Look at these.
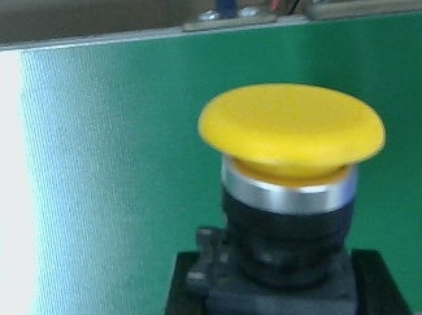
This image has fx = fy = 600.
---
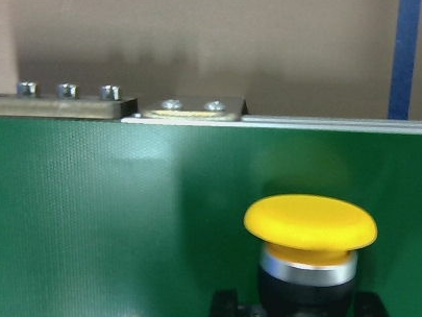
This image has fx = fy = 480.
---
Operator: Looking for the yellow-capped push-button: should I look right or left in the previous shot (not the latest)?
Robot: right
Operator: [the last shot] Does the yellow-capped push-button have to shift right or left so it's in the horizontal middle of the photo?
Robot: left
